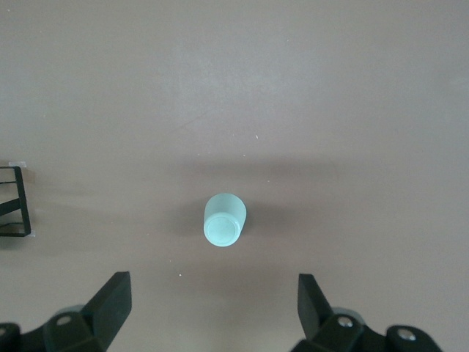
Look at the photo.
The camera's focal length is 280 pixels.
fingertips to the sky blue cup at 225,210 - 27.9 centimeters
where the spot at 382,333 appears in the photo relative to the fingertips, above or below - below
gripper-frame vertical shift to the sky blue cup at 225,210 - down by 2.5 centimeters
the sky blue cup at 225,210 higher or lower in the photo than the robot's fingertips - higher
